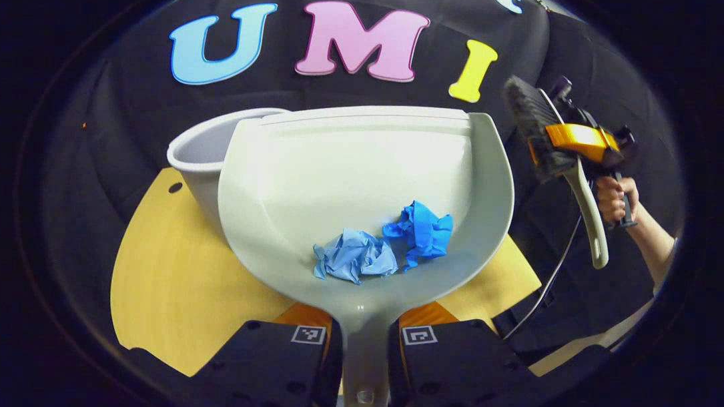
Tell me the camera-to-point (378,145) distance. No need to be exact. 13 cm
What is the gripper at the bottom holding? It is holding the handle of a pale dustpan.
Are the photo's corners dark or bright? Dark
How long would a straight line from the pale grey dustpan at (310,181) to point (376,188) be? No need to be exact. 4 cm
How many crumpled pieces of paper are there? Two
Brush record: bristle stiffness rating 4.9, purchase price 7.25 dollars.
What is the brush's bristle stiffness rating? The brush's bristle stiffness rating is 4.9.
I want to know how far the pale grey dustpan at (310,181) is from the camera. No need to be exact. 13 cm
